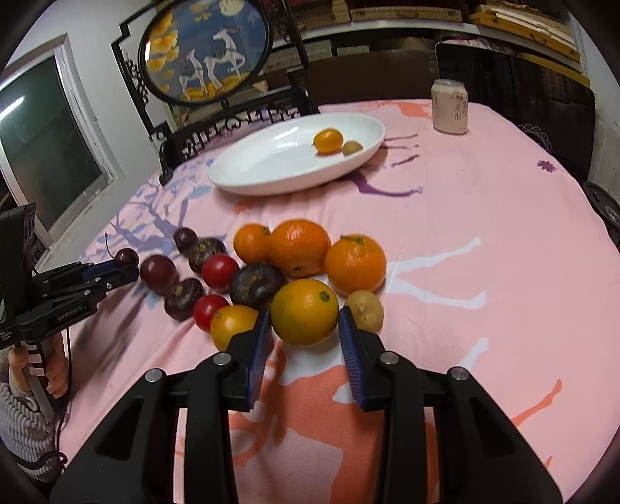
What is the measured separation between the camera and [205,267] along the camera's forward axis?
0.181 m

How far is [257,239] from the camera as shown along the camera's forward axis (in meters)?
0.181

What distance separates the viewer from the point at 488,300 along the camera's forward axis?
0.123 m

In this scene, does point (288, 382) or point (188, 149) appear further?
point (188, 149)

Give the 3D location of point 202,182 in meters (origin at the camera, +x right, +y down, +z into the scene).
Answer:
(-0.179, -0.120, 0.369)

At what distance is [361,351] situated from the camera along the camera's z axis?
0.266 ft

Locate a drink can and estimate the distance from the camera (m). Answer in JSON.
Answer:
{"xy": [449, 106], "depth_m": 0.272}

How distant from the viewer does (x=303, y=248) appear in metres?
0.159

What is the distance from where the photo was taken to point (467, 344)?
11.1 cm

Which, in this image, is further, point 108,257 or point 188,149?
point 188,149

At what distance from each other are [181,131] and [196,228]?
35.6 cm

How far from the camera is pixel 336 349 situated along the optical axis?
13.5 centimetres

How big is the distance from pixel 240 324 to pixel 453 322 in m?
0.128

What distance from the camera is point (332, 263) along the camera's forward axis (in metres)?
0.147

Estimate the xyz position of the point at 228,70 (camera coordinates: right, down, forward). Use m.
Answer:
(-0.169, -0.394, 0.382)

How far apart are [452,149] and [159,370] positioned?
0.372m

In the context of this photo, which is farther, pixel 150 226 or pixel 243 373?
pixel 150 226

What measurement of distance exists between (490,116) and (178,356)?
0.654 m
